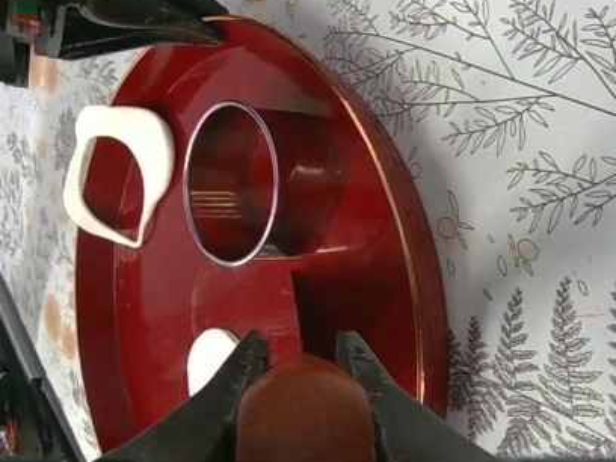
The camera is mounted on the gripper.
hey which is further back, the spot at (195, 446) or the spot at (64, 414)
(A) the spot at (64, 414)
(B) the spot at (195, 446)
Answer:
A
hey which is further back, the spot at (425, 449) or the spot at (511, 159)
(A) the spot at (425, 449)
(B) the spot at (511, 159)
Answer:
B
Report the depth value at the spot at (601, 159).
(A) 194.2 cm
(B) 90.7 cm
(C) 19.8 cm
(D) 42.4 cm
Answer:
C
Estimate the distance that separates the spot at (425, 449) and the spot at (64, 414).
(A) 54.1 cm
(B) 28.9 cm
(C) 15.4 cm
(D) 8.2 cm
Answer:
A
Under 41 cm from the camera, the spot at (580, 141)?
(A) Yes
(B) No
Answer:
A
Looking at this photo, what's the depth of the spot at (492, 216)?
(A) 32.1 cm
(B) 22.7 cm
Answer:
B
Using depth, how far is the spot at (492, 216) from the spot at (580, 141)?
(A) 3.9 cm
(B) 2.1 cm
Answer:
A
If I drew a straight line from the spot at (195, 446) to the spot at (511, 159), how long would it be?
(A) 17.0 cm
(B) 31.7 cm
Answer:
A
